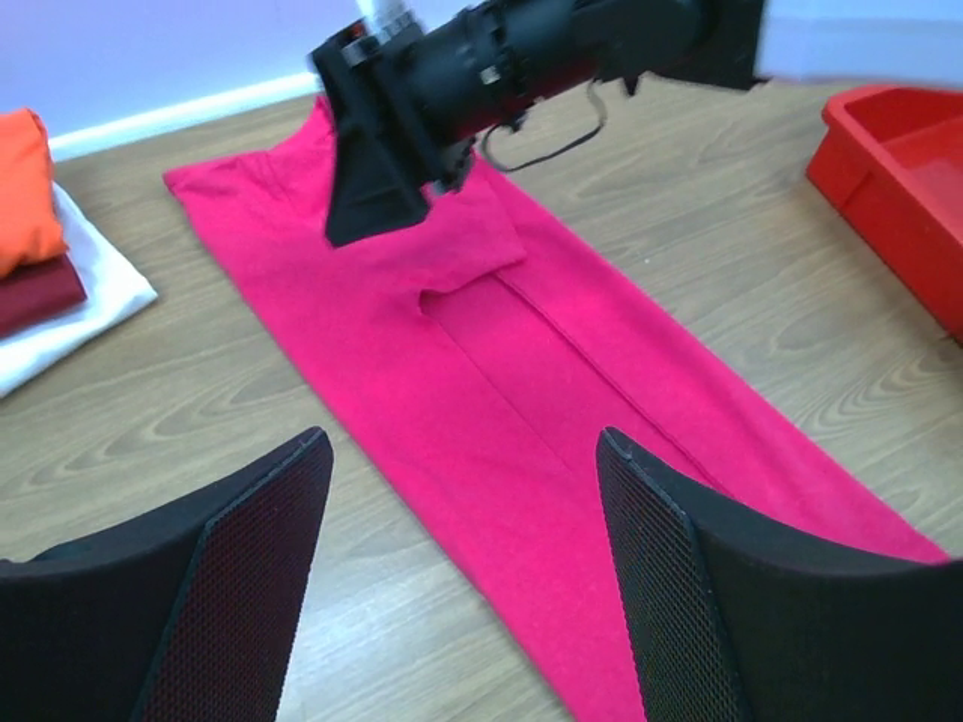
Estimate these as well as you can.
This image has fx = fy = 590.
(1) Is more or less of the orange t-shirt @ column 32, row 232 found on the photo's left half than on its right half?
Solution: more
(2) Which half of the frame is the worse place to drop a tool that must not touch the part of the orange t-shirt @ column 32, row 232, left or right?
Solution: left
